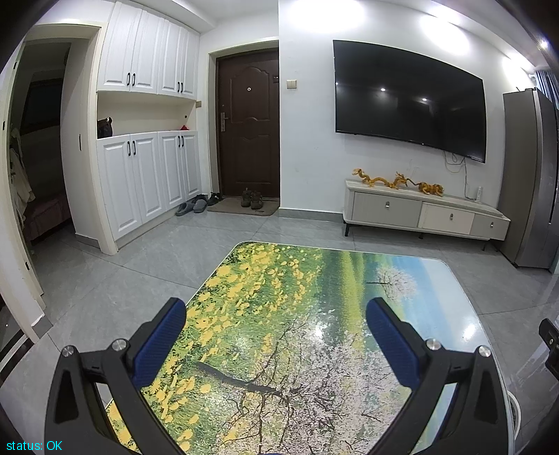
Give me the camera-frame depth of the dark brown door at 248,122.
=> 2.37 metres
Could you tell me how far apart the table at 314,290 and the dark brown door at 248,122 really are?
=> 2.51 metres
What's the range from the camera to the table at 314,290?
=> 0.40 metres
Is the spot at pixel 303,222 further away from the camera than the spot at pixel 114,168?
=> Yes
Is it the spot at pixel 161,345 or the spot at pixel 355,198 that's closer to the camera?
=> The spot at pixel 161,345
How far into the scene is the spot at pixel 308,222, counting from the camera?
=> 1.96 metres
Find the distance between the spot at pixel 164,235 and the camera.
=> 1.76 metres
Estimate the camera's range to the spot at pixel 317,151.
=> 1.75 metres
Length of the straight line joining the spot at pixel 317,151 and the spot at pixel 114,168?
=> 1.72 metres
